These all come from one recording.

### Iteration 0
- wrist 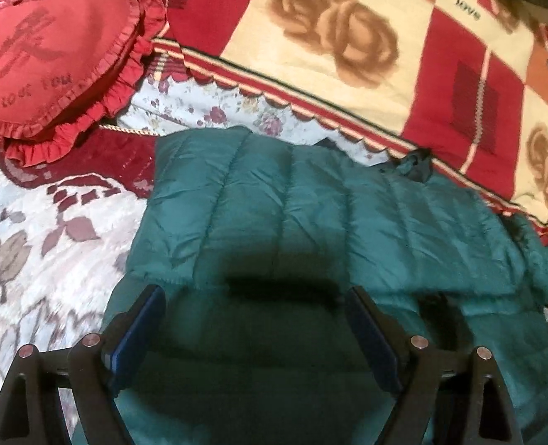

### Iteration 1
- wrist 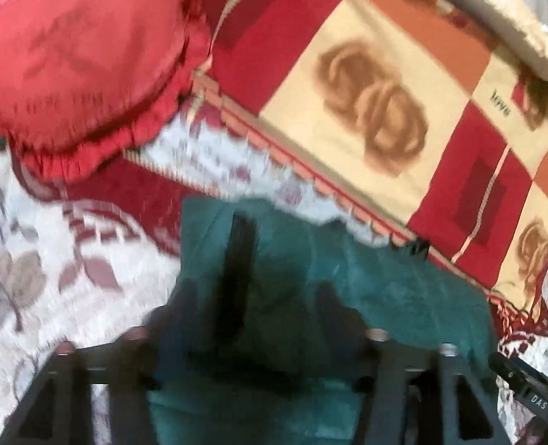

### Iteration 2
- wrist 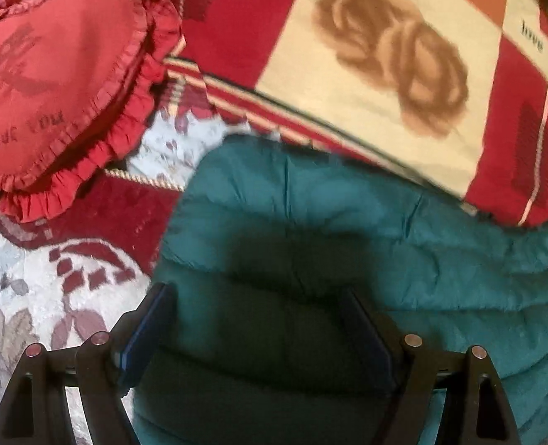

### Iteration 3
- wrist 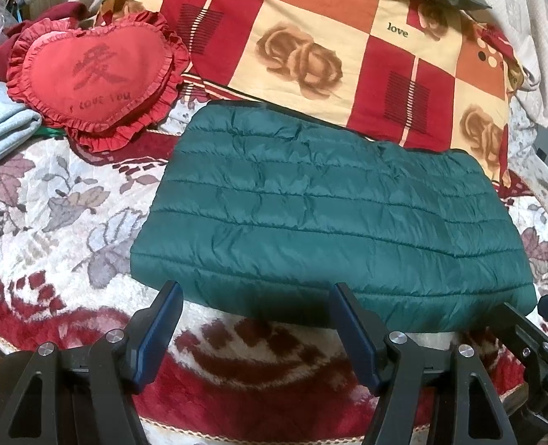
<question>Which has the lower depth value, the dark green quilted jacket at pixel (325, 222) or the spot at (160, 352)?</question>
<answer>the spot at (160, 352)</answer>
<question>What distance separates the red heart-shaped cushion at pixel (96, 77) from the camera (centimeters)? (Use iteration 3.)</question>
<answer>36.8 cm</answer>
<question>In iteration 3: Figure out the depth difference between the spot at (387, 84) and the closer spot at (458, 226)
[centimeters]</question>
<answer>27.0 cm</answer>
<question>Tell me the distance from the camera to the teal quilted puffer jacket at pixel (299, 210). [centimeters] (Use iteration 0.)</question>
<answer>17.6 cm</answer>
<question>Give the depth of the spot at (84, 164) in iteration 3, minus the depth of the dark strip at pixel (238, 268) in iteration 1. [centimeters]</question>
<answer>19.0 cm</answer>
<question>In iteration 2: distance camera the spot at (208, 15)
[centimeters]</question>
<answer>20.4 cm</answer>
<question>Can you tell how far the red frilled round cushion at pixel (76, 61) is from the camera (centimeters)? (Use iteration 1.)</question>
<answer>20.3 cm</answer>
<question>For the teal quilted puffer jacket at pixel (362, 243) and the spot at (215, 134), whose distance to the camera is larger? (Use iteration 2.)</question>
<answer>the spot at (215, 134)</answer>
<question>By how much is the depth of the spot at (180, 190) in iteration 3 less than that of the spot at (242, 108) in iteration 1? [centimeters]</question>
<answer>9.5 cm</answer>
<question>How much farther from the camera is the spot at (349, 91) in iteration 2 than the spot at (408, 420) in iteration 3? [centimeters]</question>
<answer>18.9 cm</answer>
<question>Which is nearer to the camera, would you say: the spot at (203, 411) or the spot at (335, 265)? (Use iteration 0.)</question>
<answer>the spot at (203, 411)</answer>
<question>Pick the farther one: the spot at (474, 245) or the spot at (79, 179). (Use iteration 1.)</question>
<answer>the spot at (474, 245)</answer>
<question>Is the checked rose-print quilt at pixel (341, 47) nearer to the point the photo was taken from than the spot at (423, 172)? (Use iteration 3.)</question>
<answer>no</answer>
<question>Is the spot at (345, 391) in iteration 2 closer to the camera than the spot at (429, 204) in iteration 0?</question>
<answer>yes</answer>
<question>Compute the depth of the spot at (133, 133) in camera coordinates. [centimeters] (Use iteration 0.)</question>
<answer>31.2 cm</answer>
